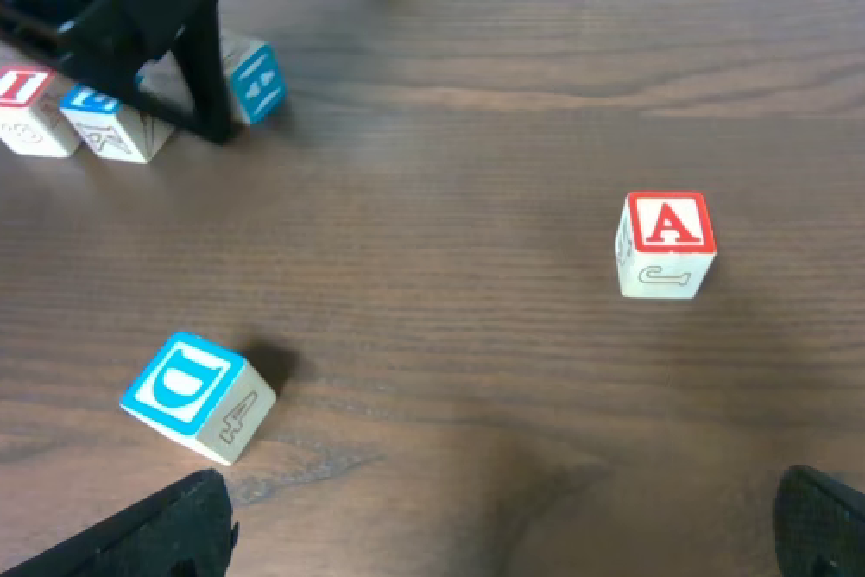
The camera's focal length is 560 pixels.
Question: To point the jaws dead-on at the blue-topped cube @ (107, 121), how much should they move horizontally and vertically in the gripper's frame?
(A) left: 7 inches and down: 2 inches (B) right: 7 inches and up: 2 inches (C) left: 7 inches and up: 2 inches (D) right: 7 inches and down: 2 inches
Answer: (C) left: 7 inches and up: 2 inches

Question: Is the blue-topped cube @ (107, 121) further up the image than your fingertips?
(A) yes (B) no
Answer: (A) yes

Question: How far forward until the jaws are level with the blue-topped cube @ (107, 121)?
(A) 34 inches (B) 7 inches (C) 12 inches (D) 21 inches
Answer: (B) 7 inches

